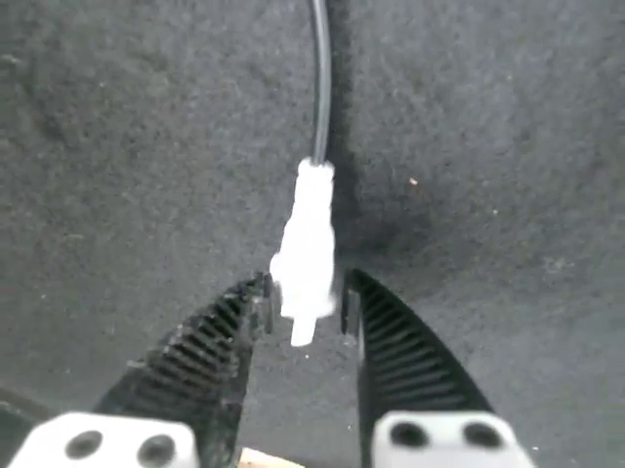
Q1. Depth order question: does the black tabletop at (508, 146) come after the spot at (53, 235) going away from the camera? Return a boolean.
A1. False

